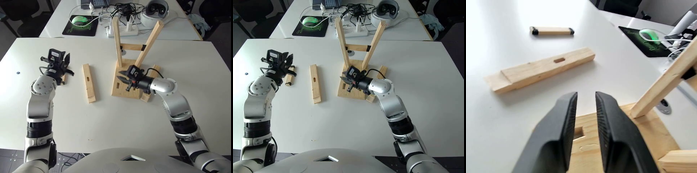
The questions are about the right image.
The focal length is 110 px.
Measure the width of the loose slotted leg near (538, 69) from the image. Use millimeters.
40 millimeters

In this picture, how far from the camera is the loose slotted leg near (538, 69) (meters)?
0.212 meters

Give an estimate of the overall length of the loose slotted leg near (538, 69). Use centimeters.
24.2 centimeters

